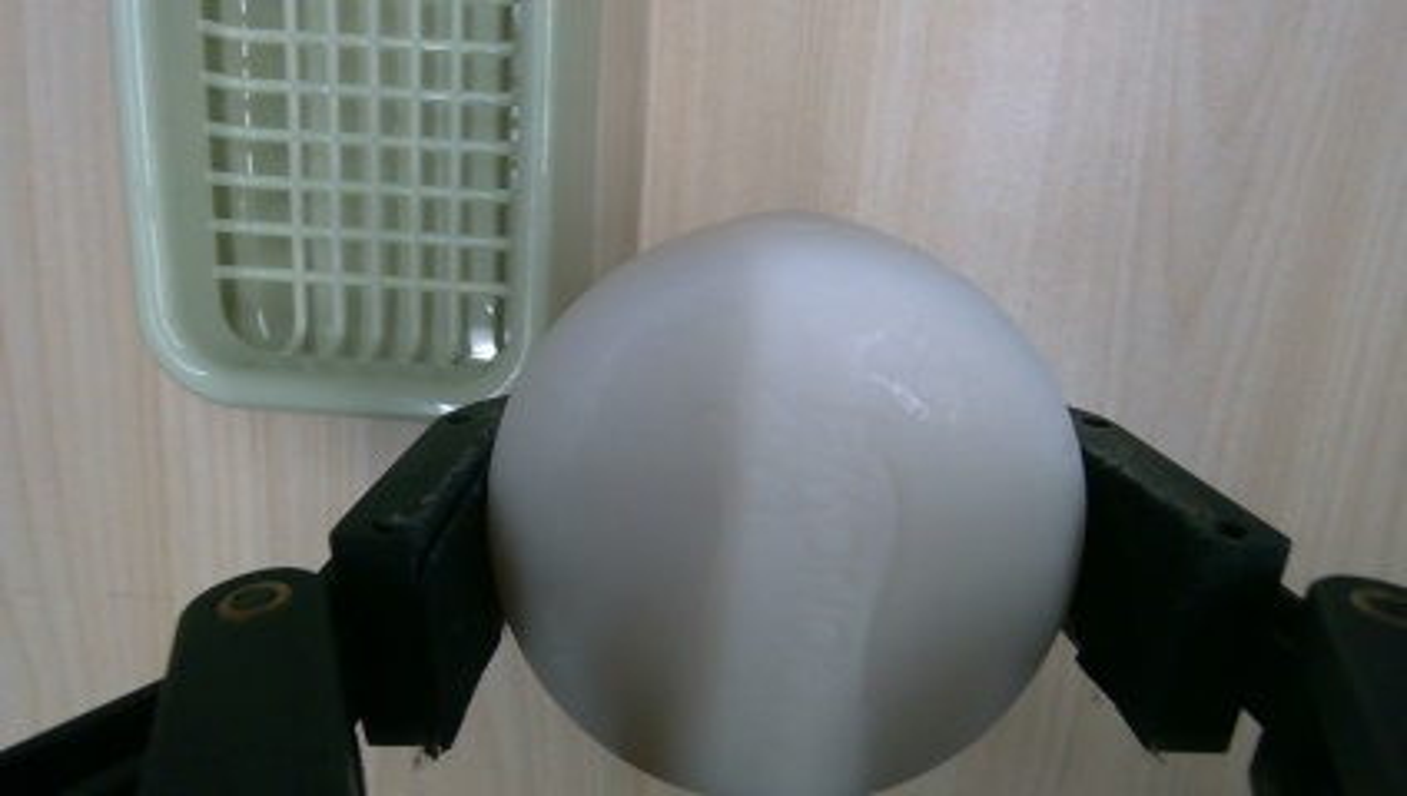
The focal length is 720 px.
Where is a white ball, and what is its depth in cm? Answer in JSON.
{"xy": [788, 479], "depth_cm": 6.8}
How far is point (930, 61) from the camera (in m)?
0.158
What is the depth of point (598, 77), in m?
0.161
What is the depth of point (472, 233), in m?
0.155
